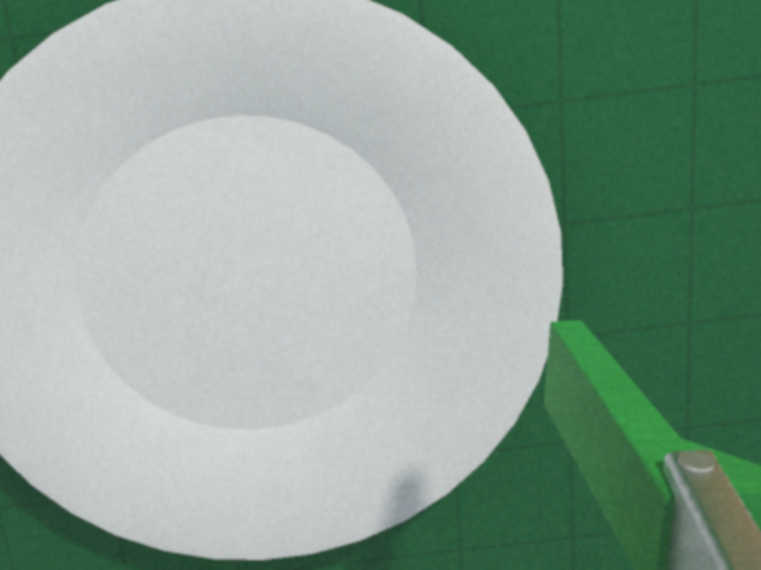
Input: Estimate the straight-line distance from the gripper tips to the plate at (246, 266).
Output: The plate at (246, 266) lies roughly 2.7 inches from the fingertips.
